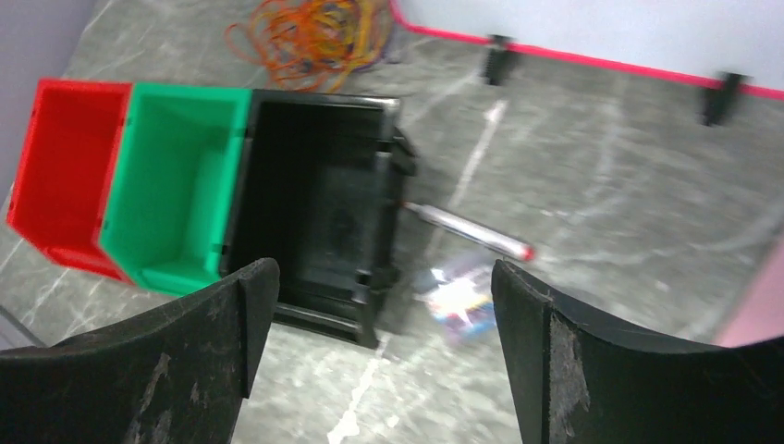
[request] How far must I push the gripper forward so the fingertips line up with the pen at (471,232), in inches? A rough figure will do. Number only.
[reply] 5
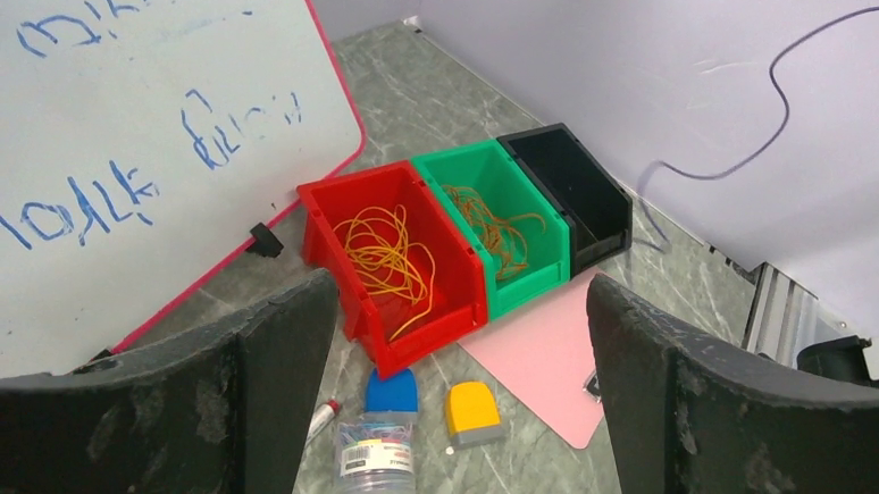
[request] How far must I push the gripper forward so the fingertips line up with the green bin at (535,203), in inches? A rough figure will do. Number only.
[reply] 11
